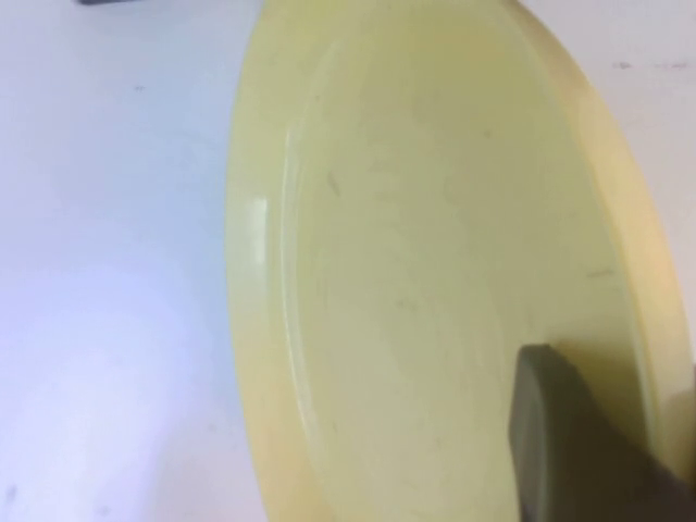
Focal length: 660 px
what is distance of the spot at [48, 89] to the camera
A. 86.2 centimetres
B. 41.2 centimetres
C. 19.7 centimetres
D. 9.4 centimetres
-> B
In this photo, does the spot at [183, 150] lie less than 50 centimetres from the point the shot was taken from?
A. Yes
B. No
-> A
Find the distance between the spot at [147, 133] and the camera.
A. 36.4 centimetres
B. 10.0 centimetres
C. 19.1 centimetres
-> A
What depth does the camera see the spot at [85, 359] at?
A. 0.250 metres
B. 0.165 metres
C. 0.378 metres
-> C
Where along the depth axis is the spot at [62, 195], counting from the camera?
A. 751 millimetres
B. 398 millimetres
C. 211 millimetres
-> B
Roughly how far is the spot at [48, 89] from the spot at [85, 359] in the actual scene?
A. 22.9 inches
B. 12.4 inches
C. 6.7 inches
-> C
